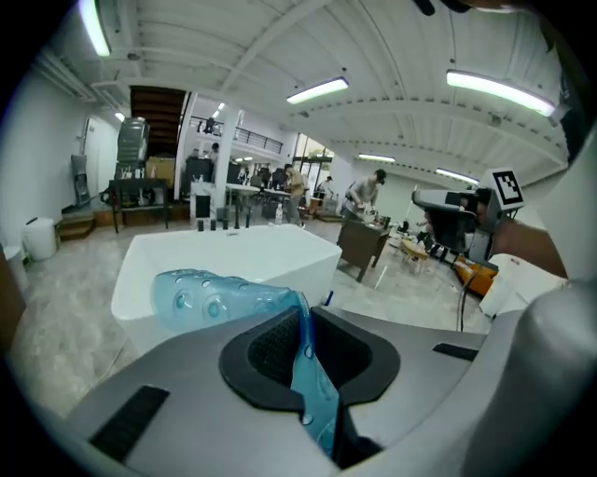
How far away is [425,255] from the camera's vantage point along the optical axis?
2295mm

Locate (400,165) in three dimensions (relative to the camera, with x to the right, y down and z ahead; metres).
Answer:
(3.650, -2.706, 4.298)

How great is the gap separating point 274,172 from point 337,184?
276.9cm

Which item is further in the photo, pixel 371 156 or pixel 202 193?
pixel 371 156

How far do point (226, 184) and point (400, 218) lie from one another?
19.812 feet

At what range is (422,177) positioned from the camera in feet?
12.943

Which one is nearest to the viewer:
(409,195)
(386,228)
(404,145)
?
(386,228)

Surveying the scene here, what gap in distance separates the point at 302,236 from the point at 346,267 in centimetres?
117.2

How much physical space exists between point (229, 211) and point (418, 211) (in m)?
6.316

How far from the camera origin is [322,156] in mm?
5294

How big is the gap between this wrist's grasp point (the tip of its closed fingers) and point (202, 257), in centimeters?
84.2

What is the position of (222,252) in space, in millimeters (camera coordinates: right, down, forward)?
(-504, 89, 823)

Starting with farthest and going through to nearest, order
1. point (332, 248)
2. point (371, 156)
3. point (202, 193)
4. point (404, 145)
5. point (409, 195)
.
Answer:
point (409, 195), point (371, 156), point (404, 145), point (202, 193), point (332, 248)

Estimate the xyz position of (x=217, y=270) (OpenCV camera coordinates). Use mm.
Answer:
(-435, 169, 657)

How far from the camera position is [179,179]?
233.9 cm

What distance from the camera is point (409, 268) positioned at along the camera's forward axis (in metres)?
2.722

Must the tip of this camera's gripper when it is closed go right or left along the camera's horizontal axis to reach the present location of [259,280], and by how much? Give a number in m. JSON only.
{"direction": "left", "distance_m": 0.214}

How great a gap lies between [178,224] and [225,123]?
2308 millimetres

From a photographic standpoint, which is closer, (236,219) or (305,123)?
(236,219)

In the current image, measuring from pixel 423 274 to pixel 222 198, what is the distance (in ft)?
15.877

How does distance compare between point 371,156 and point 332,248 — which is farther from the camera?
point 371,156

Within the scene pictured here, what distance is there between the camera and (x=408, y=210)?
4.749m

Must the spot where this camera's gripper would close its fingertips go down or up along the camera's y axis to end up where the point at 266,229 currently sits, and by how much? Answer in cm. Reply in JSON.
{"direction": "up", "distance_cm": 13.5}

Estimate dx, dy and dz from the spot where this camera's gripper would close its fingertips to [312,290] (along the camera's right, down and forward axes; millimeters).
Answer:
(69, 360, 966)

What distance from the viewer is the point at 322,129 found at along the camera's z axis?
11.491 feet

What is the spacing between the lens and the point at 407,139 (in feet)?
8.478

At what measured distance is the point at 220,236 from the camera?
1001 millimetres
